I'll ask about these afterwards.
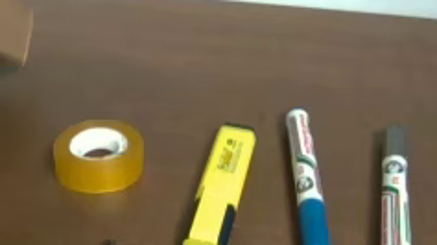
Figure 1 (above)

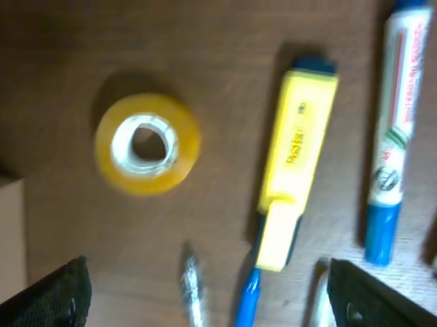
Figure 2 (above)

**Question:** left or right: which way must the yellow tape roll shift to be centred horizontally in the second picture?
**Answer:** Right.

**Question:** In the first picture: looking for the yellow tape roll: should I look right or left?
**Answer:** Left.

